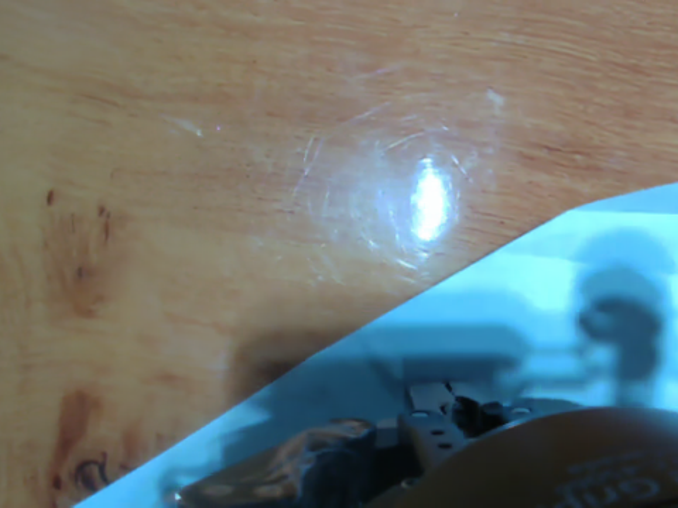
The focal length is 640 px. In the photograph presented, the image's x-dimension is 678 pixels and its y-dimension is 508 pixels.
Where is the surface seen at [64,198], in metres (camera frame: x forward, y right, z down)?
(0.232, -0.099, -0.020)

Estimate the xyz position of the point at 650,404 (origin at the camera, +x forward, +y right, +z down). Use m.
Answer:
(0.227, 0.110, 0.053)

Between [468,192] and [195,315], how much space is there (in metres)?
0.108

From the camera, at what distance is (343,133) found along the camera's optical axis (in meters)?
0.232

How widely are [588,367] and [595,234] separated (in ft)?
0.155

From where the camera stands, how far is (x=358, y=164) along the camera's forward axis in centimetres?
23.2

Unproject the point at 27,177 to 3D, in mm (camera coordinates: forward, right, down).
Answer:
(232, -113, -28)

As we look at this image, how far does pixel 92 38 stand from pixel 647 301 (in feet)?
0.724

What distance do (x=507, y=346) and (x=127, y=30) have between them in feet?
0.586

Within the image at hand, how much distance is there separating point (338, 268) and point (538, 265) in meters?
0.072

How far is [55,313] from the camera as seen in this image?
231mm

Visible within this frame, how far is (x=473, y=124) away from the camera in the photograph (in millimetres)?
232

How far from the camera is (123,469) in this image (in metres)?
0.229

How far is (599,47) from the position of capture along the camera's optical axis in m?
0.233

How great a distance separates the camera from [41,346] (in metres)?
0.231

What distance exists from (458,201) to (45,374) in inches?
6.35

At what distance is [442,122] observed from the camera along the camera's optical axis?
232 millimetres

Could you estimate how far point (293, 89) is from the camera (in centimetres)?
23.3
